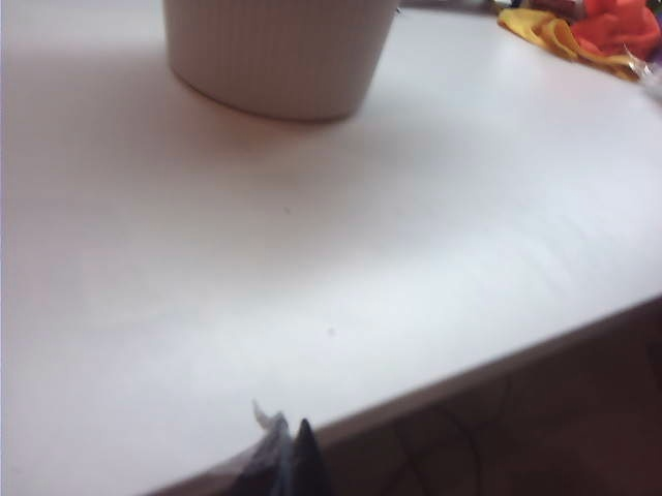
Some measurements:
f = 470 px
Question: I want to know how far the trash can seen at (276, 57) is from the camera.
Answer: 359 mm

Question: I want to know how far the table seen at (309, 269) is from the camera.
Answer: 282 mm

Question: I want to know how far the point at (115, 185) is from the camera.
Answer: 295 mm

Question: I want to know how far the point at (96, 185) is from the camera.
Answer: 291 mm

Question: I want to know how far the point at (443, 353) is from the camera.
Answer: 259 mm

Question: I want to know how far the point at (266, 147) is from the camera.
Answer: 368 mm

Question: Tell me the distance from the viewpoint to the point at (214, 296).
Answer: 251 mm

